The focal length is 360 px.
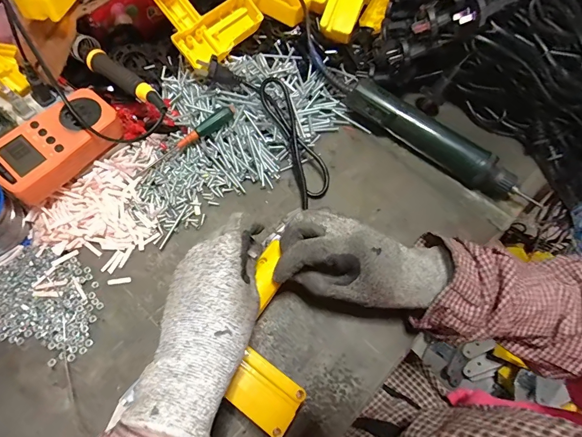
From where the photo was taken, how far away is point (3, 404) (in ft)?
0.96

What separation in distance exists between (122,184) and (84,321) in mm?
147

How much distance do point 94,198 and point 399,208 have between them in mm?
341

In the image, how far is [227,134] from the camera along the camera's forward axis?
1.369 feet

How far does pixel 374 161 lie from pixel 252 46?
22.0 cm

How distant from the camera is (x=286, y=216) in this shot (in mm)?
406

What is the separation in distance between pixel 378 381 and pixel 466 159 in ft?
0.87

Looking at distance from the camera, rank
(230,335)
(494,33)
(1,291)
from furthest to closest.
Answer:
(494,33) → (1,291) → (230,335)

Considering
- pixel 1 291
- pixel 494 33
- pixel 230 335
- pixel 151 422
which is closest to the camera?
pixel 151 422

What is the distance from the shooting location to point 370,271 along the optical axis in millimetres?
300

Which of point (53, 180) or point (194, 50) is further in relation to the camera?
point (194, 50)

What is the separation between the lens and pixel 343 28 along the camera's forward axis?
0.47 meters

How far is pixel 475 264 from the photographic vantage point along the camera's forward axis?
316 millimetres

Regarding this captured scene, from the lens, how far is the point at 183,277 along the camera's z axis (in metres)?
0.26

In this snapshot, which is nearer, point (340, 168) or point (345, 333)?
point (345, 333)

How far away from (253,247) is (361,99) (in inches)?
9.59

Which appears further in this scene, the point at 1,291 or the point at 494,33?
the point at 494,33

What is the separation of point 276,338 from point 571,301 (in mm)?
269

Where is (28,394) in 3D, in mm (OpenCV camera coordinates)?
(-234, 157, 300)

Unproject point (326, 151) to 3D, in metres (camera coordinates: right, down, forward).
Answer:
(0.041, -0.082, 0.443)

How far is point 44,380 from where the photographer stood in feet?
1.00

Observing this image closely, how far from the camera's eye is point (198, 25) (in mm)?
427

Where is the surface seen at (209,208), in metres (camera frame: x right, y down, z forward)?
(-0.093, -0.011, 0.399)
